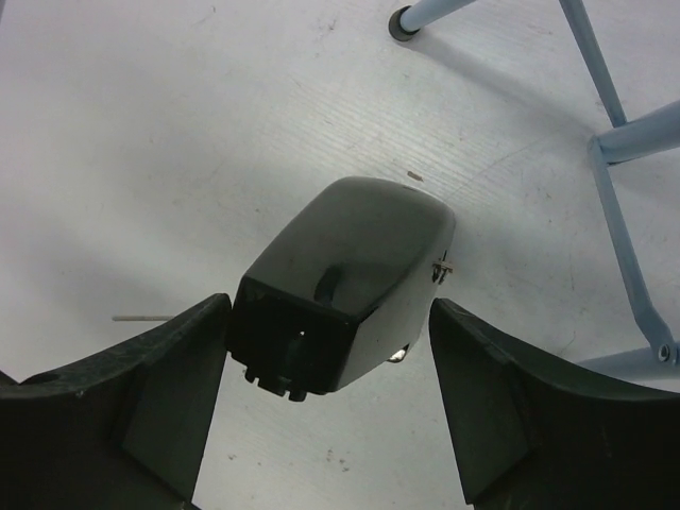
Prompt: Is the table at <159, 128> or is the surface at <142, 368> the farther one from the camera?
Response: table at <159, 128>

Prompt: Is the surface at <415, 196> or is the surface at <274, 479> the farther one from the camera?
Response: surface at <274, 479>

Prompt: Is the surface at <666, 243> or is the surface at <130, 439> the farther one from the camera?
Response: surface at <666, 243>

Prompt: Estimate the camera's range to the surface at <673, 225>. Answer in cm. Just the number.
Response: 26.6

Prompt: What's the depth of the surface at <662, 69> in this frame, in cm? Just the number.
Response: 25.9

